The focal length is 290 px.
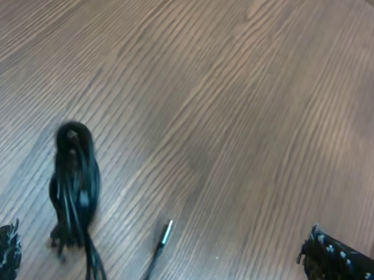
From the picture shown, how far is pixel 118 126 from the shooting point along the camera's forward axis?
37.0cm

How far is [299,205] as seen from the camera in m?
0.42

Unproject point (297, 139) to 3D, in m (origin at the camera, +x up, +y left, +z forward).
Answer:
(0.001, -0.169, 0.461)

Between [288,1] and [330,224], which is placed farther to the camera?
[288,1]

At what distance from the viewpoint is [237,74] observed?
0.46m

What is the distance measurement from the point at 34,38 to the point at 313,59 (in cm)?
45.1

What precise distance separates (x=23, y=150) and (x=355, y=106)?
0.53 metres

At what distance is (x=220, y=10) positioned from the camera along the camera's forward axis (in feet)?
1.62

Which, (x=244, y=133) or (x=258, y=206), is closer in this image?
(x=258, y=206)

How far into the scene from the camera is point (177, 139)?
0.39 meters

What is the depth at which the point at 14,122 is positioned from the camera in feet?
1.08

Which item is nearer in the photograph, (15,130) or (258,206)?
(15,130)

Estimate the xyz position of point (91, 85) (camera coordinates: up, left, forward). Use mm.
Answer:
(72, 125, 375)

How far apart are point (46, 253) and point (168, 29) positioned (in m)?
0.35

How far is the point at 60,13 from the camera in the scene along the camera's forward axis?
392 mm

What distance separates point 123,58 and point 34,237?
253mm

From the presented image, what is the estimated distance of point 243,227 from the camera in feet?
1.26
